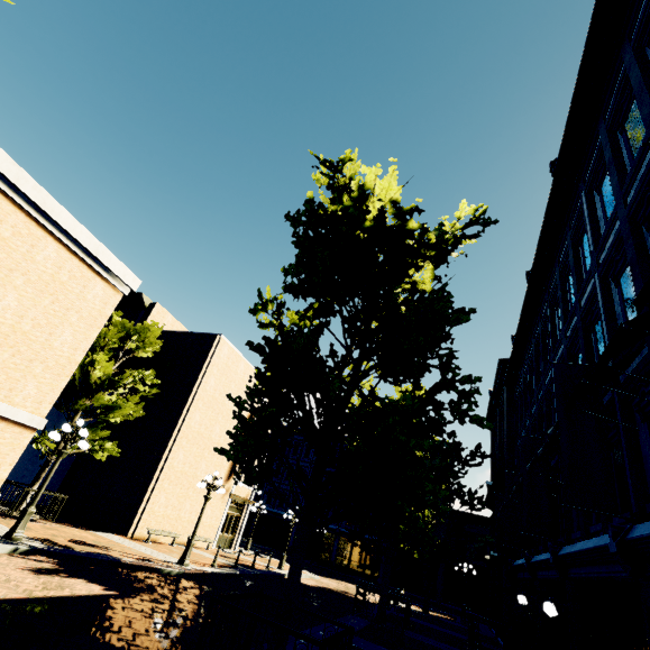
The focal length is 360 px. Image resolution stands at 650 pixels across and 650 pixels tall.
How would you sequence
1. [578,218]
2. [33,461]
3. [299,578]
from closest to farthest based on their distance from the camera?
[299,578] < [578,218] < [33,461]

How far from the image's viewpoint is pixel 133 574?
11162 mm

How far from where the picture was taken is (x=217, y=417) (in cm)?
2301

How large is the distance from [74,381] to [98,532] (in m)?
6.96

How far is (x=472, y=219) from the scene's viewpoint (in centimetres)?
949

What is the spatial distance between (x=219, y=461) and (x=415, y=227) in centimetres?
2081

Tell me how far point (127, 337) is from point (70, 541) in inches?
384

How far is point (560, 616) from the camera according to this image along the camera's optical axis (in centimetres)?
1027

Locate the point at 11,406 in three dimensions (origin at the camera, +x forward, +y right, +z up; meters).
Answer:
(12.26, -10.94, -2.87)

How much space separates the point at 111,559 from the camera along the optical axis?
11474 mm

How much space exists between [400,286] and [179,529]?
19.4 m

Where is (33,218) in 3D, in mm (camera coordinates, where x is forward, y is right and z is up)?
(12797, -10533, 3848)

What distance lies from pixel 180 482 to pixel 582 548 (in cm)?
1895

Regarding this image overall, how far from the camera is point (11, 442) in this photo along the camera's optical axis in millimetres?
12371

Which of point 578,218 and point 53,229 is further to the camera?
point 53,229

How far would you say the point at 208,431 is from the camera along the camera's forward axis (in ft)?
73.0

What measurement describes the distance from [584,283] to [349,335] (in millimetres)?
6372

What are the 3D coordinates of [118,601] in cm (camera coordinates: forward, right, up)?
(831, -490, -656)

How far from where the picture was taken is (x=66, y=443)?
11628 millimetres

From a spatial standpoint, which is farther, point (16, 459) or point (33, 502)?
point (16, 459)

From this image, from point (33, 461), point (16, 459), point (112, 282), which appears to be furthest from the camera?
point (33, 461)

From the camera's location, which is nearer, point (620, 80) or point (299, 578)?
point (299, 578)

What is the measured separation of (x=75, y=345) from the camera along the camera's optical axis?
14358 mm
